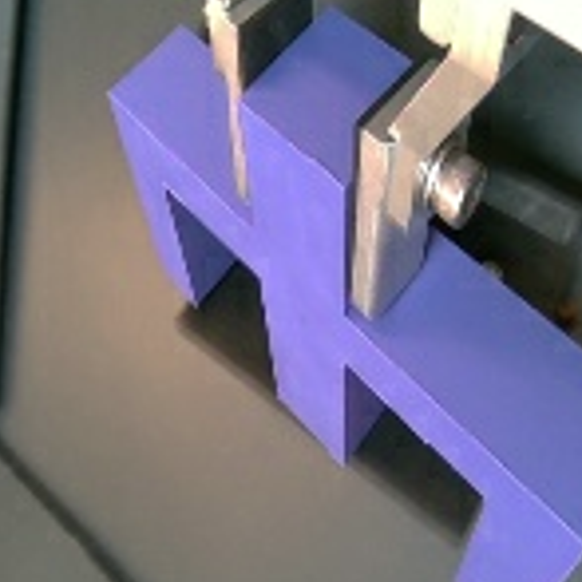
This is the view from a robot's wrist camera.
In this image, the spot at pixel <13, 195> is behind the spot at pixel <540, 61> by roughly 6 inches.
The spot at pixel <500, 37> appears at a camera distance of 4 inches.
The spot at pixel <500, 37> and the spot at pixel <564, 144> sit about 4 inches from each other.
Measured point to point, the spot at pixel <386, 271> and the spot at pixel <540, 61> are 4 inches apart.
